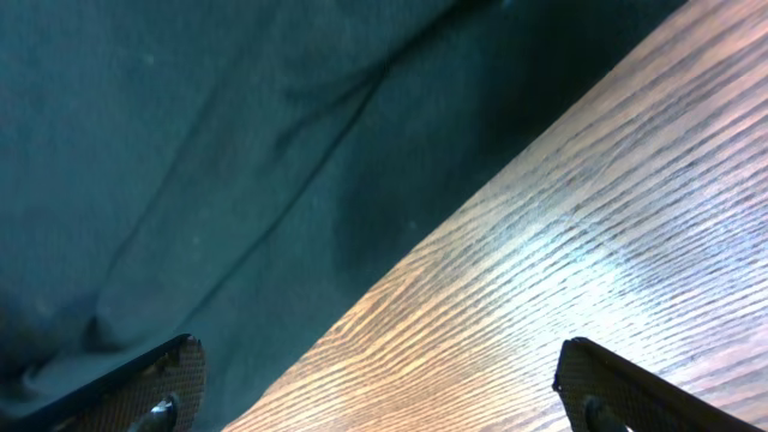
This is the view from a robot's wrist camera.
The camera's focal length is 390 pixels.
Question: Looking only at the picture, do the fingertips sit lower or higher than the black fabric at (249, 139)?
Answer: Lower.

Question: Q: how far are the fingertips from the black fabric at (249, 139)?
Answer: ~11.4 centimetres.

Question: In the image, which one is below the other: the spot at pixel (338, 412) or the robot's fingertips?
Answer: The spot at pixel (338, 412).

